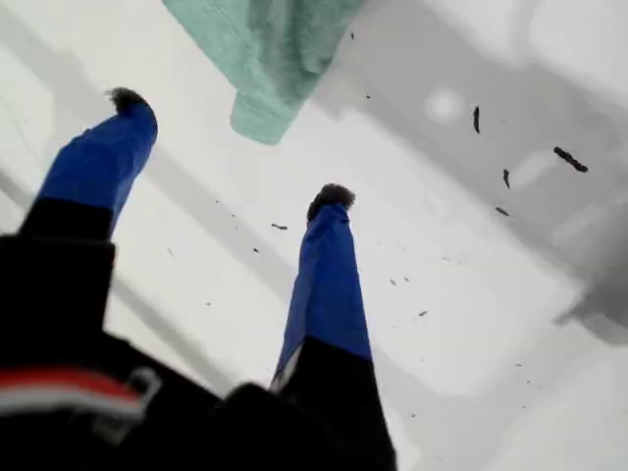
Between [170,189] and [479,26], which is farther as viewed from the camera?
[170,189]

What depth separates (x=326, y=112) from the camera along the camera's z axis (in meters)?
0.21

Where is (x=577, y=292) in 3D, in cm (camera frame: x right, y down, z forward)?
(12.0, 2.6, 21.9)

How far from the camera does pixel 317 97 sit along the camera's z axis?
20.6cm

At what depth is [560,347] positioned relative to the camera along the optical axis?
24.1 cm

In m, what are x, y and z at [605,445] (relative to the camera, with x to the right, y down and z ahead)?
(0.164, 0.117, 0.269)

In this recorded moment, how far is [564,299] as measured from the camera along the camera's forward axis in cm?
22.3

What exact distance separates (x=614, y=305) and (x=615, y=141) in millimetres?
81

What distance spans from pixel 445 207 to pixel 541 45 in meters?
0.07

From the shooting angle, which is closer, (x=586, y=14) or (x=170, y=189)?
(x=586, y=14)

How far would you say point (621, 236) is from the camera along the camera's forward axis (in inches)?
7.72

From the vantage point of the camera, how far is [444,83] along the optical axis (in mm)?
184

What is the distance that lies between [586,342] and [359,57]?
172 millimetres

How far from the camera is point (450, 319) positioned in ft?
0.84

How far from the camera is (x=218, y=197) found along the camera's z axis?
264 millimetres

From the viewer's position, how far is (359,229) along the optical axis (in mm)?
240

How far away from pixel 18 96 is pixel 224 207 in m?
0.14

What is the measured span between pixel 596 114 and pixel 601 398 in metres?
0.16

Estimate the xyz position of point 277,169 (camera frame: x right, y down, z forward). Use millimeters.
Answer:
(-17, -33, 238)

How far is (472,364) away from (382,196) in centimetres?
11.5

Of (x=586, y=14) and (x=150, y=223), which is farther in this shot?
(x=150, y=223)
